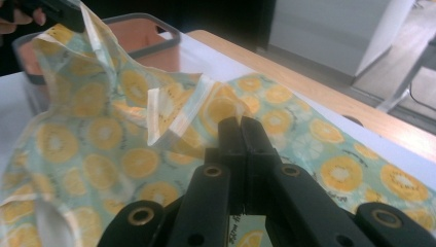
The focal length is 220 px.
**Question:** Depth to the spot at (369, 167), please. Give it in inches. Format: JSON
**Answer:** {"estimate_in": 11.1}

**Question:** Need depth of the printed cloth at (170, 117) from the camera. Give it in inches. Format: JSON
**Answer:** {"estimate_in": 4.8}

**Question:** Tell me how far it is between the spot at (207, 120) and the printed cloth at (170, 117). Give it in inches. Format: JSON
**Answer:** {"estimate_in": 0.8}

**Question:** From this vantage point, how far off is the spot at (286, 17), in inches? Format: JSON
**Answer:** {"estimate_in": 67.6}

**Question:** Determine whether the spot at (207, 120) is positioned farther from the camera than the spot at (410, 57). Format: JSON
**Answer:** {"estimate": false}

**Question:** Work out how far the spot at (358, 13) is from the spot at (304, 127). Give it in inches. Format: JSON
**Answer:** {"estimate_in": 58.1}

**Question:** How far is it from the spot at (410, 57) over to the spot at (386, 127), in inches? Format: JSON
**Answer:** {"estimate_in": 85.7}

